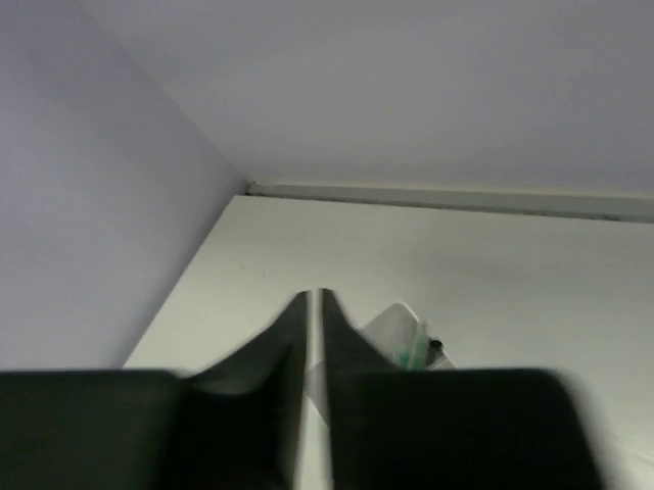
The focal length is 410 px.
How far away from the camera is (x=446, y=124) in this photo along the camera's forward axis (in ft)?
1.416

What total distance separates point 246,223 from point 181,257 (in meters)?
0.137

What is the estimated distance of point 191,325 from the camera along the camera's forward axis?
23.25 inches

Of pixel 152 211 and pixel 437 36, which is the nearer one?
pixel 437 36

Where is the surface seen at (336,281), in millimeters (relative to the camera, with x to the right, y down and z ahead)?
(10, 41, 503)

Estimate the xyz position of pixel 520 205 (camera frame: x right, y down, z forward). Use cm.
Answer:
(21.4, -4.7, 44.8)

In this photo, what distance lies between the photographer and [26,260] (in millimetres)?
527

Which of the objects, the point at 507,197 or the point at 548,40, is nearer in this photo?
the point at 548,40

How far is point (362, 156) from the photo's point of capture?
54.6 centimetres

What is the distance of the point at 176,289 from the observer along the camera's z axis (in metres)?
0.659

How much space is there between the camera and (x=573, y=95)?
34.0cm

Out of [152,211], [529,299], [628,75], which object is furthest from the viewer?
[152,211]

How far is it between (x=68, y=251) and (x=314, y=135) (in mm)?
382

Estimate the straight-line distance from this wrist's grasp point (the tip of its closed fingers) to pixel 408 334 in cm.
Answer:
15.9

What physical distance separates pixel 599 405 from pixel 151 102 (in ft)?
2.214

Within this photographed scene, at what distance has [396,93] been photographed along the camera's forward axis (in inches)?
16.70

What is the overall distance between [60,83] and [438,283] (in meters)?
0.548

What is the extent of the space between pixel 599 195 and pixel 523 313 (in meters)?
0.157

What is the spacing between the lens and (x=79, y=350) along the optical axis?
1.939 feet

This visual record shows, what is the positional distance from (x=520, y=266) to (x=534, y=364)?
0.325 ft

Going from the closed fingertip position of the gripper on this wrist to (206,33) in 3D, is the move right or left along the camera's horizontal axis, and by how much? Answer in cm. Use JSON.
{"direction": "left", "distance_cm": 13.8}

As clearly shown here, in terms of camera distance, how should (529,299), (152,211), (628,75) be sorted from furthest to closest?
(152,211) → (529,299) → (628,75)

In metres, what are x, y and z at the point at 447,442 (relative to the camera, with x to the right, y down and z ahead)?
(0.009, 0.015, 0.031)

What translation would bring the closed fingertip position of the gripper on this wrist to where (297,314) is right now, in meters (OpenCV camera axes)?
(-0.004, 0.000, -0.032)

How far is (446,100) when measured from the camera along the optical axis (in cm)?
40.4

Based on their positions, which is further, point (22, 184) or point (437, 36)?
point (22, 184)

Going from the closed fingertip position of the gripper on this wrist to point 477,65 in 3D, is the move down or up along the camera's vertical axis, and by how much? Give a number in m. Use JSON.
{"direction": "up", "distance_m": 0.181}
